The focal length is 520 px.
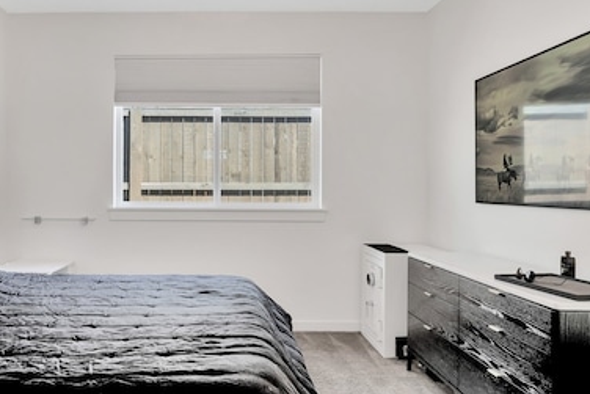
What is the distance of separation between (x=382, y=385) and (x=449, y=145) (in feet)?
5.68

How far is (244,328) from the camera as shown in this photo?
1861 millimetres

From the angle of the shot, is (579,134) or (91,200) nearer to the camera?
(579,134)

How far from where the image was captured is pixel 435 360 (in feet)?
10.3

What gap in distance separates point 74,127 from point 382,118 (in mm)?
2456

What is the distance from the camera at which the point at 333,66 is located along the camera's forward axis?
4.16m

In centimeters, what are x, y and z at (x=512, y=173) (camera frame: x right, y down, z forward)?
(118, -13, 306)

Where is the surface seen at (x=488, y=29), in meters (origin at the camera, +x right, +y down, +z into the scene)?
(1.17, -1.04, 3.34)

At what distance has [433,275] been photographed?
3.16 metres

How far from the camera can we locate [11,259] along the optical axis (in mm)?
3804

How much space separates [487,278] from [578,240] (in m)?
0.42

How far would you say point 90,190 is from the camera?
3.91 meters

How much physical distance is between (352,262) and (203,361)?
2807 mm

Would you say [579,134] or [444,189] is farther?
[444,189]

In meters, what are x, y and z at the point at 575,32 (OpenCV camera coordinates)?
(1.27, -0.77, 2.57)

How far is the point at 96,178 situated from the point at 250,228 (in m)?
1.29

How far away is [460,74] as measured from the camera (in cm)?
371

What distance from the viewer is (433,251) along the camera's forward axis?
365 cm

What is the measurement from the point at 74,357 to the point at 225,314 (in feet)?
2.19

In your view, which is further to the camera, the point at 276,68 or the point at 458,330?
the point at 276,68

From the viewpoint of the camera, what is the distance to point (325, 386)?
314 centimetres
